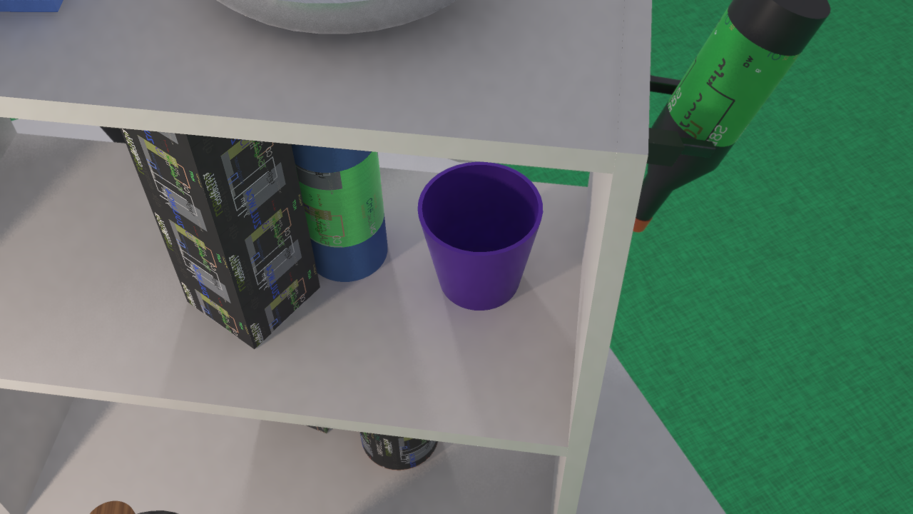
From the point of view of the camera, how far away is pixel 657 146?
86.8cm

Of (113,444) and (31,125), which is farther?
(31,125)

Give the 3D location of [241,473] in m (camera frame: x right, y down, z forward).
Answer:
(-0.201, 0.202, 0.903)

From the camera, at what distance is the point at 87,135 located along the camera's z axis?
120.6 cm

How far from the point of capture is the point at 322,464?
2.980 feet

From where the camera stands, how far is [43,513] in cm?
88.1

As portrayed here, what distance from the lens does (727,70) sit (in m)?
0.86

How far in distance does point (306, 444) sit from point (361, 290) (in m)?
0.28

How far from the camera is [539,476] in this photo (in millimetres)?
898

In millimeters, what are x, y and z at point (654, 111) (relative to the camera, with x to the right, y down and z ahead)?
(501, -370, 2454)

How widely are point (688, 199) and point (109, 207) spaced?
1.72 meters

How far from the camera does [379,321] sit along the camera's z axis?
26.95 inches

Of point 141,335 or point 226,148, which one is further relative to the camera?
point 141,335

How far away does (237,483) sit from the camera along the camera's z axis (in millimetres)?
897

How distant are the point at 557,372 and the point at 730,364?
1421mm

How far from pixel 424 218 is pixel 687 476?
0.42 m

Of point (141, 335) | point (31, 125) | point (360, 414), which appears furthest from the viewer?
point (31, 125)
